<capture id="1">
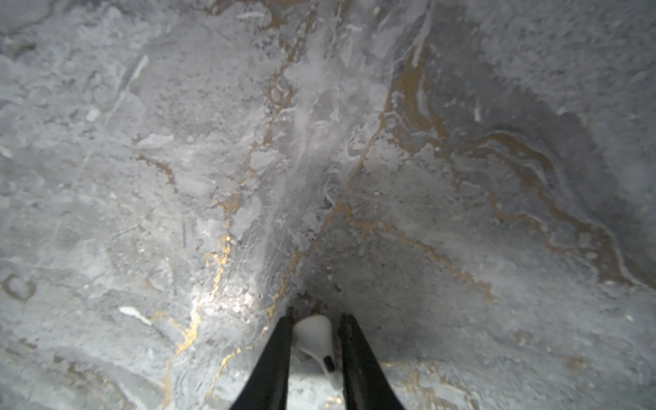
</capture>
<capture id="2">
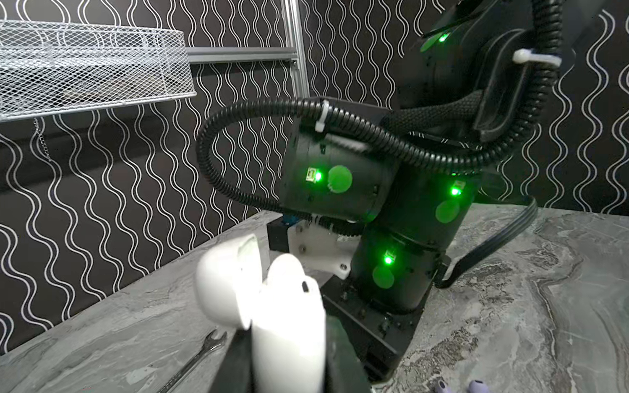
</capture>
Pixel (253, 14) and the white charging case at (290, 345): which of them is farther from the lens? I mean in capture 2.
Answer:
pixel (253, 14)
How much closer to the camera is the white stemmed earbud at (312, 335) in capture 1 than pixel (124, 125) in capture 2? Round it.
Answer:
0.44 meters
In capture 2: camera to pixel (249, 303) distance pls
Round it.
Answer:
approx. 0.08 meters
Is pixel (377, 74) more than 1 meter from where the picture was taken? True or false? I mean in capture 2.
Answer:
false
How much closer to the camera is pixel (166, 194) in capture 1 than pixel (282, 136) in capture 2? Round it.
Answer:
0.78 meters
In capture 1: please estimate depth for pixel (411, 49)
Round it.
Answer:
approx. 0.09 meters
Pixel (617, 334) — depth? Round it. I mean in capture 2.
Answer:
approx. 0.33 meters
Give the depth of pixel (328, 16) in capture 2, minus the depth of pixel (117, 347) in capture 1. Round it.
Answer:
0.67 meters
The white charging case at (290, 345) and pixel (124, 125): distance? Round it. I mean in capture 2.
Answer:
approx. 0.61 meters
